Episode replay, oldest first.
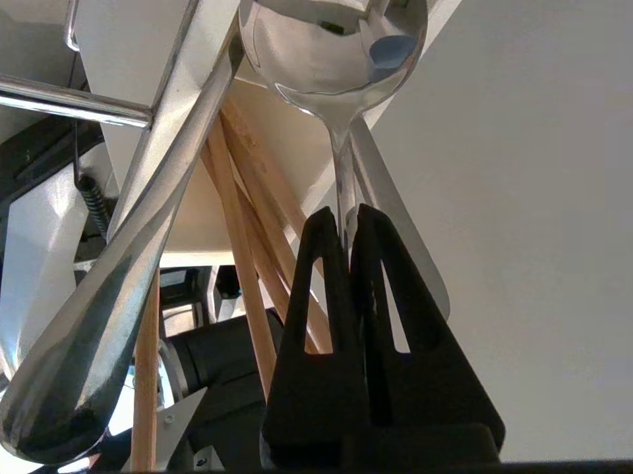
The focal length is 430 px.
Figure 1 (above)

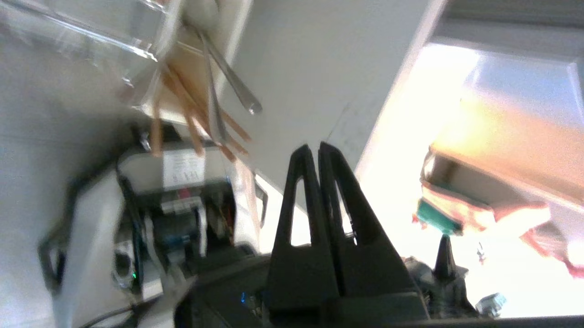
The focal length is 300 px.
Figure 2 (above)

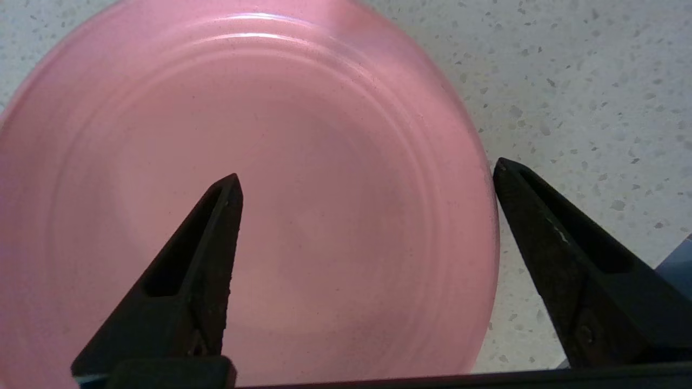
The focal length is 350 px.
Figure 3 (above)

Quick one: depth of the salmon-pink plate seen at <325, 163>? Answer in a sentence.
From where the picture was taken, the salmon-pink plate seen at <325, 163> is about 13.9 centimeters away.
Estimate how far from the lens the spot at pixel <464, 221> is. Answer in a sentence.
From the look of it, the spot at pixel <464, 221> is 12.1 centimeters from the camera.
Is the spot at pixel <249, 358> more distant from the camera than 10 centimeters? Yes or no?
yes
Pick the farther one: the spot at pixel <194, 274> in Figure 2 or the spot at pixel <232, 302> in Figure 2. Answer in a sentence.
Of the spot at pixel <194, 274> in Figure 2 and the spot at pixel <232, 302> in Figure 2, the one sitting further away is the spot at pixel <194, 274> in Figure 2.
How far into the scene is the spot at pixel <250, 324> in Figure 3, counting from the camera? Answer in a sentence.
Relative to the camera, the spot at pixel <250, 324> in Figure 3 sits at a depth of 14.0 centimeters.
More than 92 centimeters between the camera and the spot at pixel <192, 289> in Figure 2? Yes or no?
no
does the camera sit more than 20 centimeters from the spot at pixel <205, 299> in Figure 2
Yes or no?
yes
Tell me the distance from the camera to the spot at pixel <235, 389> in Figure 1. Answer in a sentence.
The spot at pixel <235, 389> in Figure 1 appears at a camera distance of 43.4 centimeters.
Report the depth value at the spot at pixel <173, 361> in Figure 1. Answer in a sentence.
From where the picture was taken, the spot at pixel <173, 361> in Figure 1 is about 47.4 centimeters away.
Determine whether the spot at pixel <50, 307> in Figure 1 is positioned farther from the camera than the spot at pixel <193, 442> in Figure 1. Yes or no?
yes
